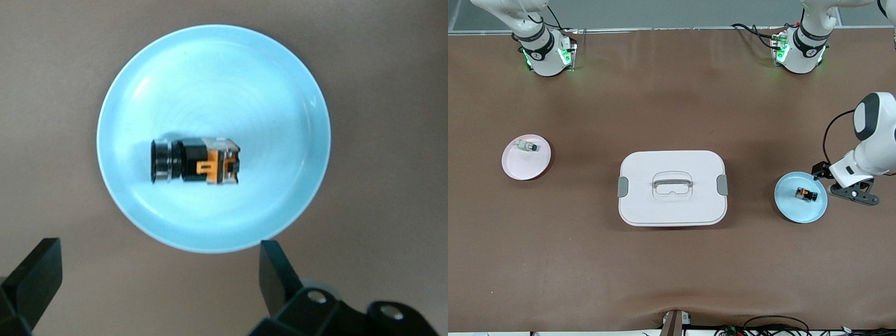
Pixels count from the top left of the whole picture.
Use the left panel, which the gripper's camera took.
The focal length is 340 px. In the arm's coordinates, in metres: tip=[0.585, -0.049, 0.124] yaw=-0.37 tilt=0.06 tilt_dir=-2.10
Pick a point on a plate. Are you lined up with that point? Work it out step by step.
Plate: pixel (266, 83)
Where the gripper would land: (171, 181)
Offset right in the image ≈ 0.079 m
Offset up in the image ≈ 0.082 m
Image right, in the arm's axes = (cos(yaw), sin(yaw)) = (cos(-0.37), sin(-0.37)) = (0.932, -0.362)
Image up, in the arm's axes = (-sin(yaw), cos(yaw)) = (0.362, 0.932)
Move = offset right · image right + offset up · image up = 0.079 · (0.932, -0.362) + 0.082 · (0.362, 0.932) = (0.103, 0.048) m
Goal = tip + move = (0.585, -0.049) + (0.103, 0.048) = (0.688, -0.001) m
Length of the move = √(0.103² + 0.048²) = 0.114 m
Lined up (within 0.02 m)? 0.114 ≥ 0.02, so no
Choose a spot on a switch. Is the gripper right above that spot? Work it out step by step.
Switch: pixel (197, 161)
Where the gripper would land: (171, 181)
Offset right in the image ≈ 0.022 m
Offset up in the image ≈ 0.027 m
Image right, in the arm's axes = (cos(yaw), sin(yaw)) = (cos(-0.37), sin(-0.37)) = (0.932, -0.362)
Image up, in the arm's axes = (-sin(yaw), cos(yaw)) = (0.362, 0.932)
Move = offset right · image right + offset up · image up = 0.022 · (0.932, -0.362) + 0.027 · (0.362, 0.932) = (0.030, 0.017) m
Goal = tip + move = (0.585, -0.049) + (0.030, 0.017) = (0.615, -0.032) m
Length of the move = √(0.030² + 0.017²) = 0.034 m
Lined up (within 0.02 m)? 0.034 ≥ 0.02, so no
